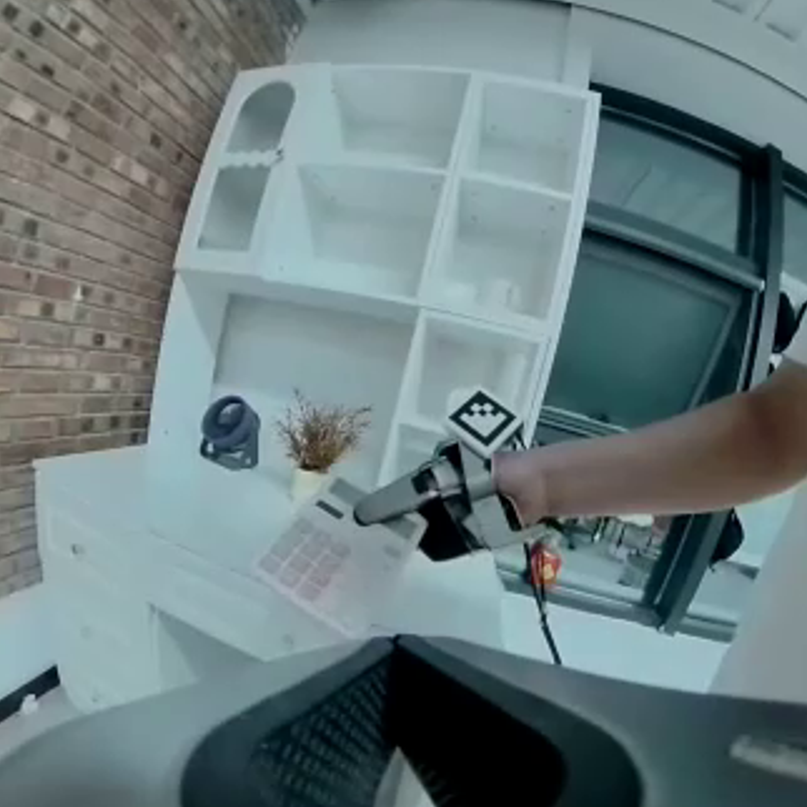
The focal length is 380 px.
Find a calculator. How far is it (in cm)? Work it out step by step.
Position in the image: (329, 565)
Edges: (291, 516), (395, 586)
Span in pixels = sqrt((395 - 291)^2 + (586 - 516)^2) = 125 px
Physical span: about 12.5 cm
Depth = focal length * physical span / span in pixels = 380 * 12.5 / 125 = 38.0 cm
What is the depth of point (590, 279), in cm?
132.8
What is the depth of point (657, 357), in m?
1.33
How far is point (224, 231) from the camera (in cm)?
95.4
